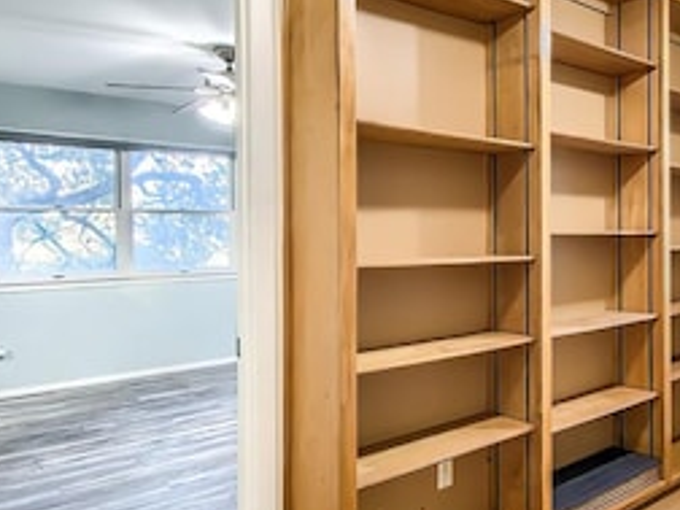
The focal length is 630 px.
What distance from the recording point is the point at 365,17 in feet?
7.29

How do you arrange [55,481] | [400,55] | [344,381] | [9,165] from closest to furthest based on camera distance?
[344,381] → [400,55] → [55,481] → [9,165]

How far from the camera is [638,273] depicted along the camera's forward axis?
9.07 feet

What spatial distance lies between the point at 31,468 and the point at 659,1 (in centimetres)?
417

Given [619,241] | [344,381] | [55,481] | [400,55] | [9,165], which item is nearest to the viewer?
[344,381]

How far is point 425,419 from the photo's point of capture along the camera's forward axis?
93.9 inches

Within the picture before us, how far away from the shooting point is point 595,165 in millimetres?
2821

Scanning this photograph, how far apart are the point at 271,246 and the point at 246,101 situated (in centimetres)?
45

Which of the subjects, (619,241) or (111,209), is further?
(111,209)

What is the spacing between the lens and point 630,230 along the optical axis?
8.68 feet

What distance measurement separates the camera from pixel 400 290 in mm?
2321

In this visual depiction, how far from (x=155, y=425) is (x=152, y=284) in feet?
6.52

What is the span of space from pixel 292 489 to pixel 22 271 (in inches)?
186

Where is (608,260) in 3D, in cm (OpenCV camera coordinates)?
(133, 3, 289)

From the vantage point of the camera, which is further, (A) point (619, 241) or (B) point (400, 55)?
(A) point (619, 241)

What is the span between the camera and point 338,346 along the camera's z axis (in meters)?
1.88

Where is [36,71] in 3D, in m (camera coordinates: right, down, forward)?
(-2.15, -1.43, 5.62)

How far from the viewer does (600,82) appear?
9.26 ft

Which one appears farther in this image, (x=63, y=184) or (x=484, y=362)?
(x=63, y=184)

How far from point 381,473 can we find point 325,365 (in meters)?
0.39

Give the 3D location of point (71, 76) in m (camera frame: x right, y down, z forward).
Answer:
(-1.96, -1.43, 5.74)

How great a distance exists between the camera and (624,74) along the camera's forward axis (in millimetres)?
2773

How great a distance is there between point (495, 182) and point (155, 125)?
4.78 meters
